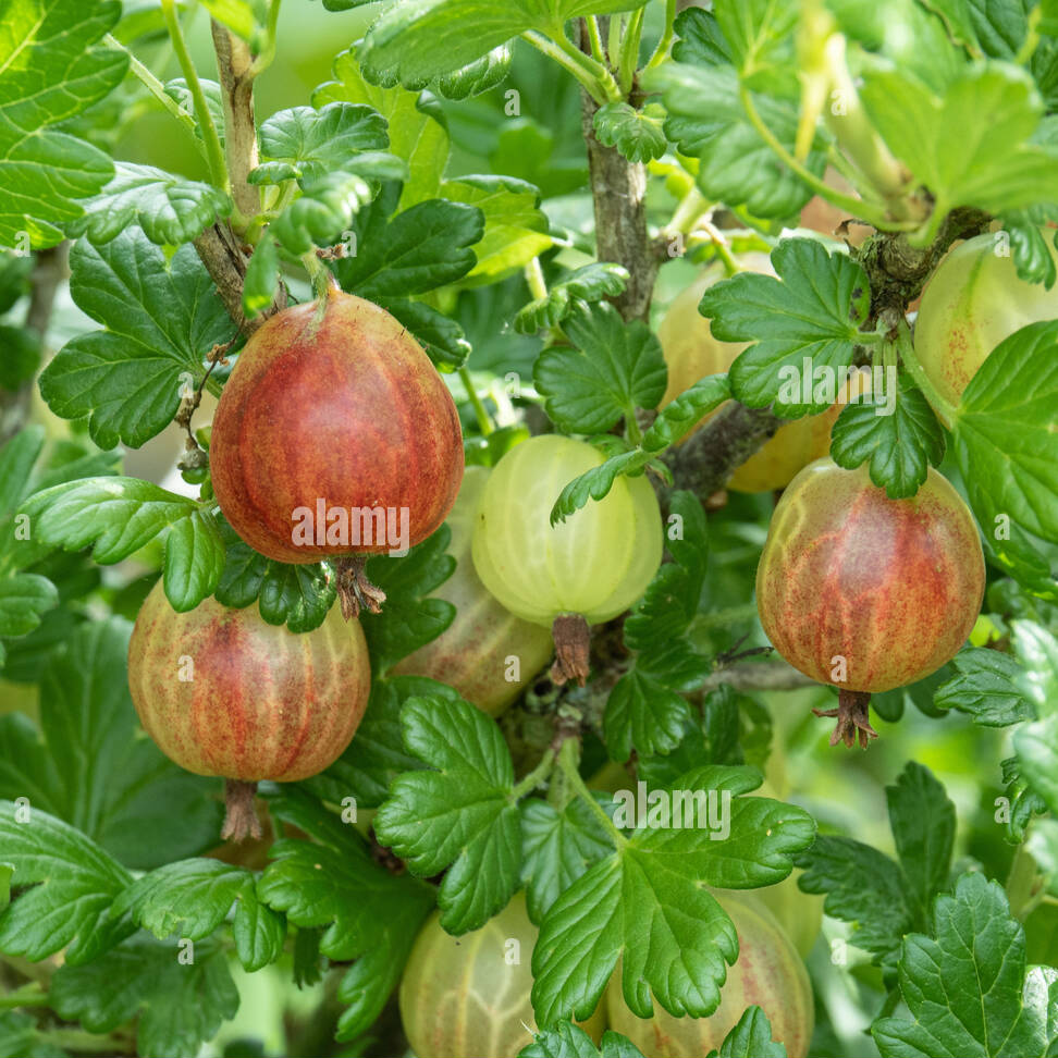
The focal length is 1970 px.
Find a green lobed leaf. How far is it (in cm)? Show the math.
Pixel: (663, 905)
Edges: (539, 1018), (783, 802)
Apparent size = √((783 − 539)² + (1018 − 802)²) = 326 px
True size ≈ 2.7 cm
Depth = focal length × true size / apparent size = 1970 × 2.7 / 326 = 16.3 cm
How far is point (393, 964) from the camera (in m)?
0.179
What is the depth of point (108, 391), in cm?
17.2
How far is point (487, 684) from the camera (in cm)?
18.5
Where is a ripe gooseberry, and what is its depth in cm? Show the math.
Pixel: (334, 442)
Edges: (325, 297), (348, 615)
Apparent size = √((348 − 325)² + (615 − 297)²) = 319 px
True size ≈ 2.5 cm
Depth = focal length × true size / apparent size = 1970 × 2.5 / 319 = 15.4 cm
